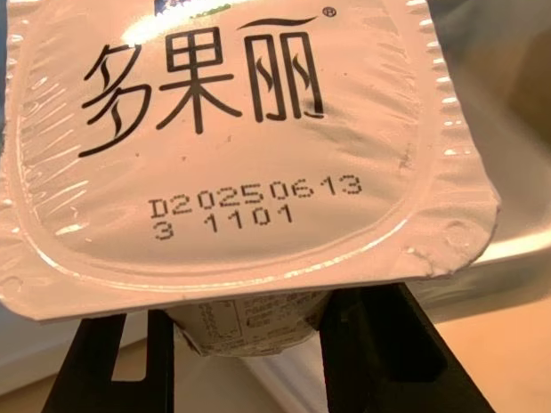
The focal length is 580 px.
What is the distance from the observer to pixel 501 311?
550 millimetres

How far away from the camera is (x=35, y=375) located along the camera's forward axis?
0.436 meters

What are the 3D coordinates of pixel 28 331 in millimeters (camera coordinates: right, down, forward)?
(-193, 98, 430)

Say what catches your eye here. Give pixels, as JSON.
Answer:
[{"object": "sealed pot", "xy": [237, 121]}]

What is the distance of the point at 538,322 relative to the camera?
21.42 inches

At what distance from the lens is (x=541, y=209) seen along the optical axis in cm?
58.3

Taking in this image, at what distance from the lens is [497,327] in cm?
53.6

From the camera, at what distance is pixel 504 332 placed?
0.532 meters

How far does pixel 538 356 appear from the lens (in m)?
0.517

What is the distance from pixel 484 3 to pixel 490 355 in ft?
0.927

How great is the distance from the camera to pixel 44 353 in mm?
428

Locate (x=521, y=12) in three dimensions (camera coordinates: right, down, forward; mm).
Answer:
(189, -151, 493)

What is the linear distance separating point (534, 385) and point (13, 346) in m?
0.417
